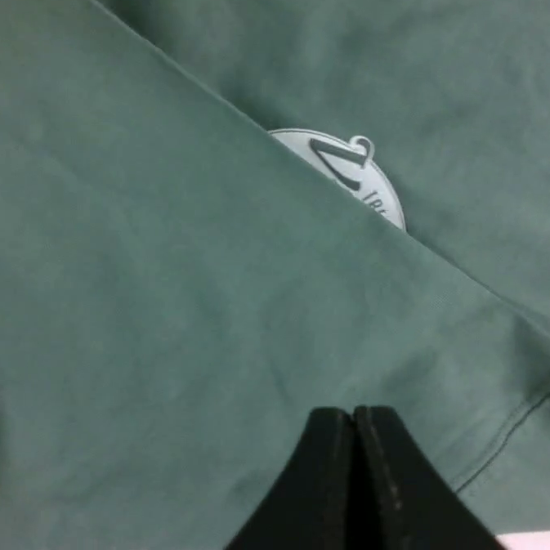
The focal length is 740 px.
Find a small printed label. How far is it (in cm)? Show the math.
Pixel: (342, 158)
Edges: (336, 181), (367, 139)
Size in the image = √((367 - 336)² + (181 - 139)²) = 52 px
Physical size ≈ 1.9 cm
Distance = focal length × physical size / size in the image = 740 × 1.9 / 52 = 27.0 cm
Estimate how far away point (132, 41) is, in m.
0.252
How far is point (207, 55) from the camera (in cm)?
25.6
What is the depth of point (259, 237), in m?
0.257
